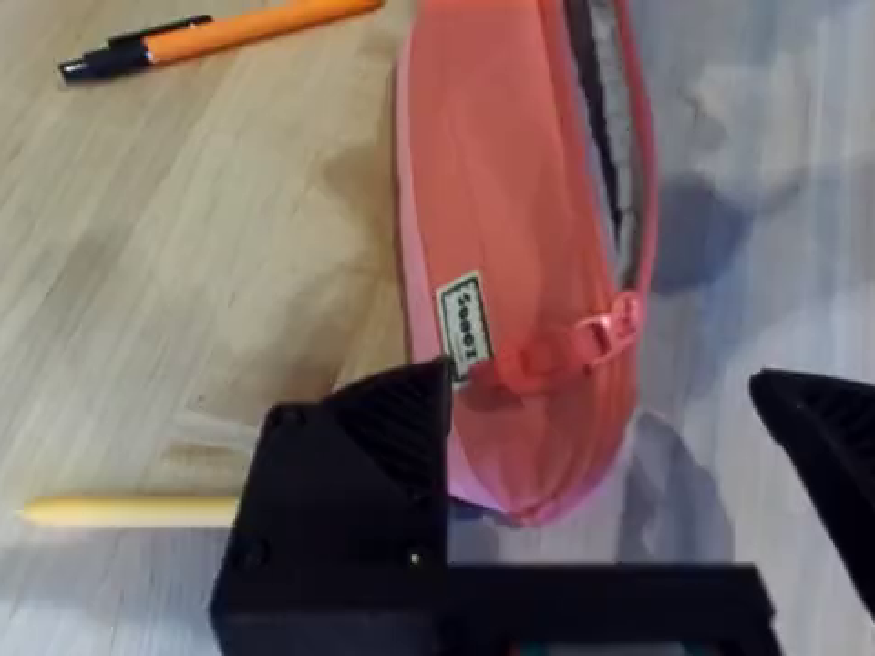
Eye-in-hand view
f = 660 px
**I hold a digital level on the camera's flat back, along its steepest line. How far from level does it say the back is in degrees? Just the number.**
24

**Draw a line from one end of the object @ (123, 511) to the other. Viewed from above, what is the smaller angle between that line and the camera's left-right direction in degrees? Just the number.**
1

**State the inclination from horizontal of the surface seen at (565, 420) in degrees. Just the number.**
67

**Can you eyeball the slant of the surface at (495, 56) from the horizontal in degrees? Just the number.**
67

